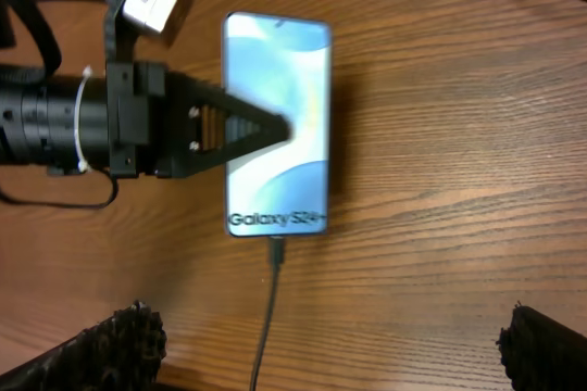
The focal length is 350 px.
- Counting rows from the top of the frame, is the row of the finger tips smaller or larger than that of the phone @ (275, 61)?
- Larger
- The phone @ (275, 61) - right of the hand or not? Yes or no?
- No
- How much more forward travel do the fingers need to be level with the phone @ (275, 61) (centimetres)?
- 18.9 centimetres
